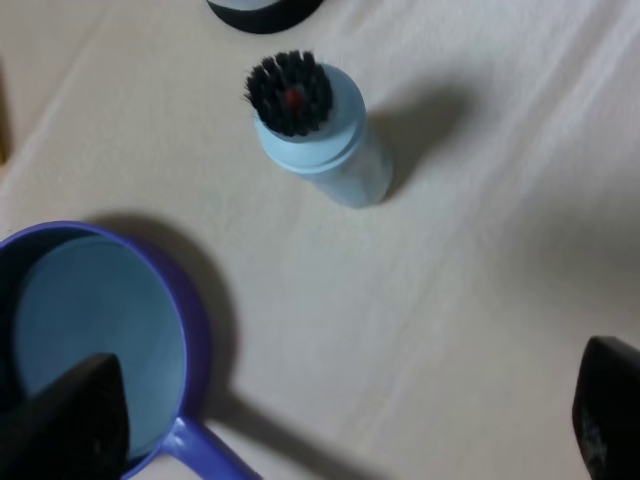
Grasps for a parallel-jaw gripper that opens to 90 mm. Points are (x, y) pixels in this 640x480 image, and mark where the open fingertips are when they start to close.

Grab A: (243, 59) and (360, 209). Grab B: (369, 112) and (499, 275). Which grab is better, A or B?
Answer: A

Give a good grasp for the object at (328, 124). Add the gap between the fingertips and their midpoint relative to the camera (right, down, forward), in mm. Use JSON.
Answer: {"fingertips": [[243, 47], [383, 203]], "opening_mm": 77, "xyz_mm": [-3, -40, 215]}

